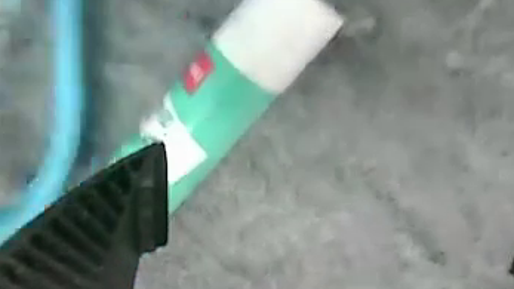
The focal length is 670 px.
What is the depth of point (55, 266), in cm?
9.7
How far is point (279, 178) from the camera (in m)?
0.171
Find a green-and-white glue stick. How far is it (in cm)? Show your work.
Location: (280, 25)
Opposite edges: (194, 60), (259, 116)
Apparent size = sqrt((259 - 194)^2 + (116 - 60)^2) = 86 px
Physical size ≈ 2.0 cm
Depth = focal length * physical size / apparent size = 670 * 2.0 / 86 = 15.6 cm
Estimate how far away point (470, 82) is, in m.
0.163
